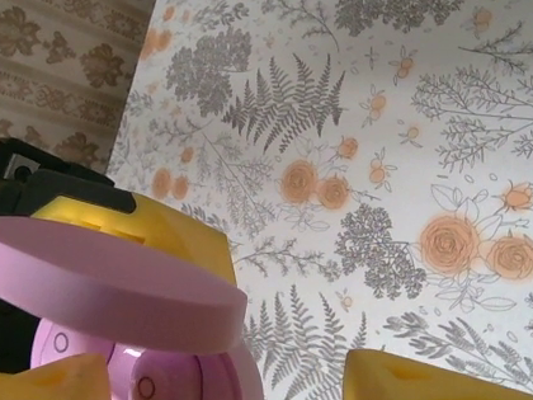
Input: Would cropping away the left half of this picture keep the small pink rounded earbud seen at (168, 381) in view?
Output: no
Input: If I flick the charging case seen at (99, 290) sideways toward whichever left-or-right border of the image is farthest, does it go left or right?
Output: right
